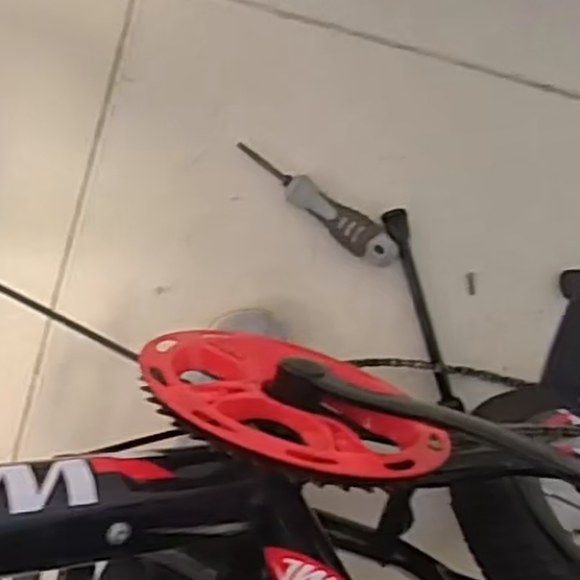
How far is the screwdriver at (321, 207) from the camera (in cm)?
69.9
